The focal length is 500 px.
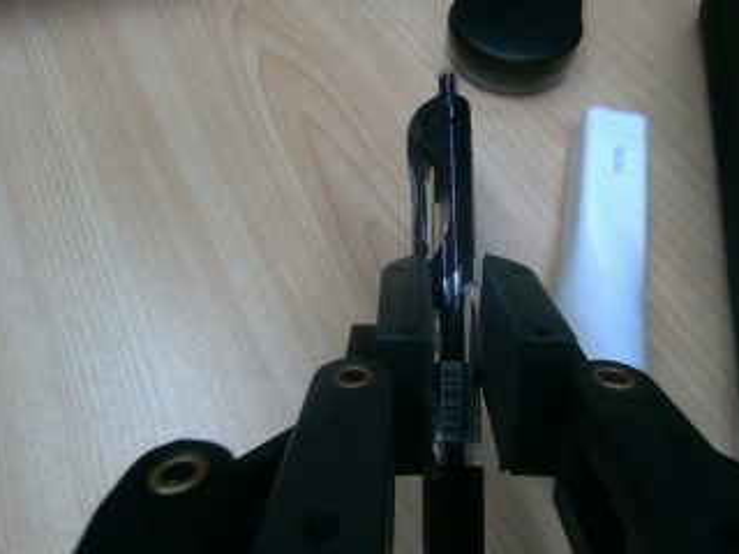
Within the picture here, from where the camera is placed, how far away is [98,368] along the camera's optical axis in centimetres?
14.5

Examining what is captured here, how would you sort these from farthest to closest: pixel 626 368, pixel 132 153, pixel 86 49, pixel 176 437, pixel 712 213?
1. pixel 86 49
2. pixel 132 153
3. pixel 712 213
4. pixel 176 437
5. pixel 626 368

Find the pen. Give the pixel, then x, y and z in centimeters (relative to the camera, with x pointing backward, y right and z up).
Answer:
(449,197), at (-11.4, 1.8, 1.8)

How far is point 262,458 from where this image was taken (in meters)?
0.067

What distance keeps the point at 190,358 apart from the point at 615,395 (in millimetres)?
115

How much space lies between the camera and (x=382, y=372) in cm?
7.3

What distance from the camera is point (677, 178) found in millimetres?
164

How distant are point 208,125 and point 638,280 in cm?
14.9

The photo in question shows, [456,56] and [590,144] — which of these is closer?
[590,144]

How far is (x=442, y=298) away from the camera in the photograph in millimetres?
104

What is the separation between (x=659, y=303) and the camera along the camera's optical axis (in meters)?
0.144

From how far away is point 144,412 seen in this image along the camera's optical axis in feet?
0.455

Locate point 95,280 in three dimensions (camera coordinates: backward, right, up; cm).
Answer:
(-15.7, -8.2, -0.1)

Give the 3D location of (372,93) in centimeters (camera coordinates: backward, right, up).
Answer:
(-18.5, 0.2, 6.8)

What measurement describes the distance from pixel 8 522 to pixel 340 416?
0.376 ft

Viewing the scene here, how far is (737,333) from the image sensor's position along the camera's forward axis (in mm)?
137

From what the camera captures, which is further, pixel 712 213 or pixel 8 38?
pixel 8 38

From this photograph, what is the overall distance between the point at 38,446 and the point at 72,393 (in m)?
0.015
